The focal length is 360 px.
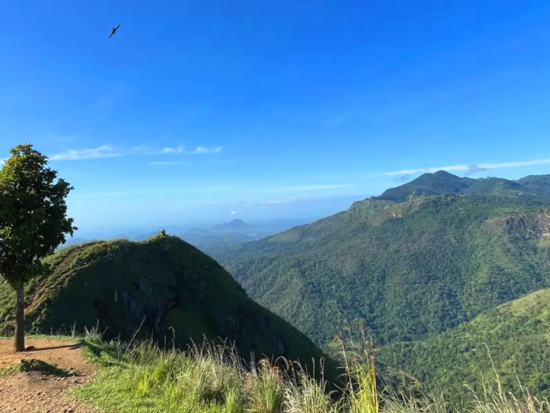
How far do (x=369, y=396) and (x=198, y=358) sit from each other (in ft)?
18.5

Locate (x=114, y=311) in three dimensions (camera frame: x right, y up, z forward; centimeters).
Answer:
(-1637, -1065, 3510)

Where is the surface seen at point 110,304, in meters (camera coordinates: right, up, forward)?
(-16.96, -10.00, 35.38)

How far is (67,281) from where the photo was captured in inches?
1331

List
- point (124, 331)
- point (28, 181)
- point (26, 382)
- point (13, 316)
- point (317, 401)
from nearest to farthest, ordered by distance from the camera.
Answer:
point (317, 401) → point (26, 382) → point (28, 181) → point (13, 316) → point (124, 331)

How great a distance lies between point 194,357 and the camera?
34.9ft

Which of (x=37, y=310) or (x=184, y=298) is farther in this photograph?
(x=184, y=298)

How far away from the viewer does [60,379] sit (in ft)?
33.8

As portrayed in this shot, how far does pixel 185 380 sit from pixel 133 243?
40.5 metres

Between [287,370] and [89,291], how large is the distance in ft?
107

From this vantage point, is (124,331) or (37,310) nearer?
(37,310)

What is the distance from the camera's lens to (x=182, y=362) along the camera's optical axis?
988 cm

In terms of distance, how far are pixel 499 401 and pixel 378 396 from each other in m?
1.82

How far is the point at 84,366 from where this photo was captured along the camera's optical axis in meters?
12.0

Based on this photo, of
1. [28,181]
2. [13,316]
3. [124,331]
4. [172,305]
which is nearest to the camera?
[28,181]

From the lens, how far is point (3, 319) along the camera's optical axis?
27649 mm

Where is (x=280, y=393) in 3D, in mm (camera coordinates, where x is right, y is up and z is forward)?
(79, -4025, 7677)

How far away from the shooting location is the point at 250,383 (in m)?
8.14

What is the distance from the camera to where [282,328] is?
51608 millimetres

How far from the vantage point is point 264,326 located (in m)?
47.7

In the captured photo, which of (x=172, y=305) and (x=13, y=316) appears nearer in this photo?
(x=13, y=316)

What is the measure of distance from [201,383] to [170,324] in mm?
32815

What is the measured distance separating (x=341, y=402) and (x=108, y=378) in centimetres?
665
